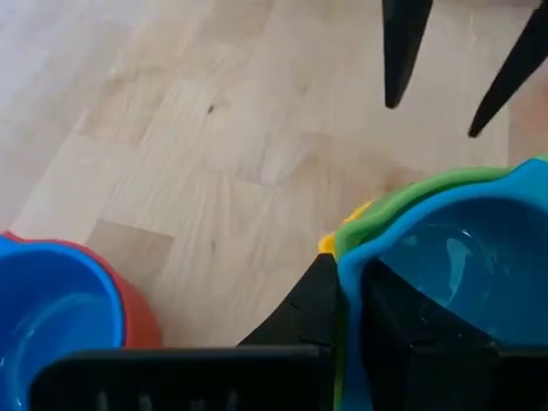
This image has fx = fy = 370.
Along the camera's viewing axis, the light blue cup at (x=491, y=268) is 110 mm out.
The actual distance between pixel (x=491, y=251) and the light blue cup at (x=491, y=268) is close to 6 mm.
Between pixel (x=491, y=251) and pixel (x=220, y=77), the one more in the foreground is pixel (x=491, y=251).
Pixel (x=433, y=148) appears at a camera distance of 229 mm.
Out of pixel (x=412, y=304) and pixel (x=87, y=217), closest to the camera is pixel (x=412, y=304).
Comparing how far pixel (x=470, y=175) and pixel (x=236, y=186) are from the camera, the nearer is pixel (x=470, y=175).
